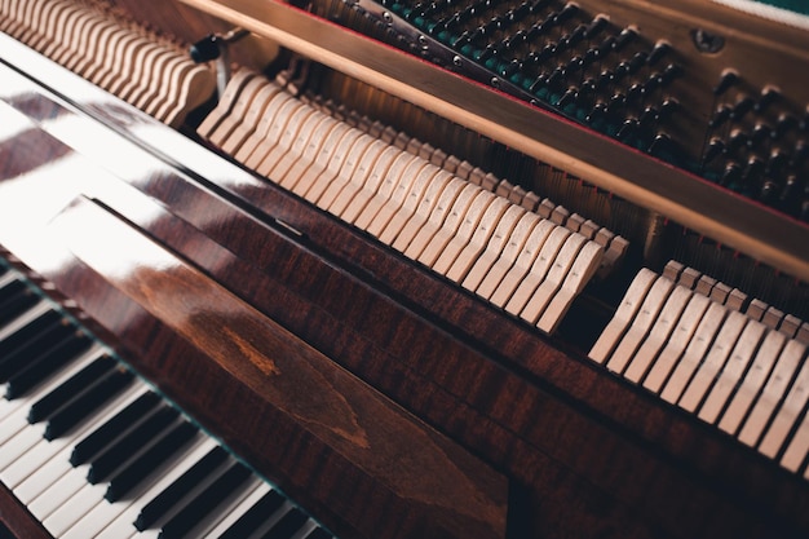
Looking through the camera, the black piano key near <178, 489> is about 30.4 inches away.
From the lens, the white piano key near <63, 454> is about 31.5 inches away.
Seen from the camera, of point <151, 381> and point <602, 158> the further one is point <151, 381>.
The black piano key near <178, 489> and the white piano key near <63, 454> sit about 4.2 inches from each other.
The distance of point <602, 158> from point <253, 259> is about 11.1 inches.
